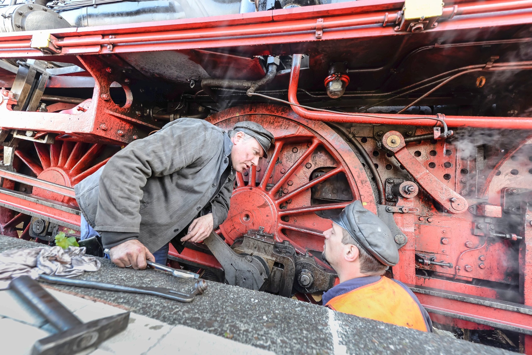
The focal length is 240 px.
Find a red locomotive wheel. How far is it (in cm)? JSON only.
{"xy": [293, 179], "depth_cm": 147.0}
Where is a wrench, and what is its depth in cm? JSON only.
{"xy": [131, 288], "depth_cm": 64.1}
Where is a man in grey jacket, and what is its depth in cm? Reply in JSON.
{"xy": [167, 188], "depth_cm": 100.3}
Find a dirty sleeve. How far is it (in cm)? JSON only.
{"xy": [138, 172], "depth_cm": 84.2}
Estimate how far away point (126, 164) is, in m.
0.822
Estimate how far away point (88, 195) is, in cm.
98.1
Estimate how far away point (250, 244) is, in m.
1.234
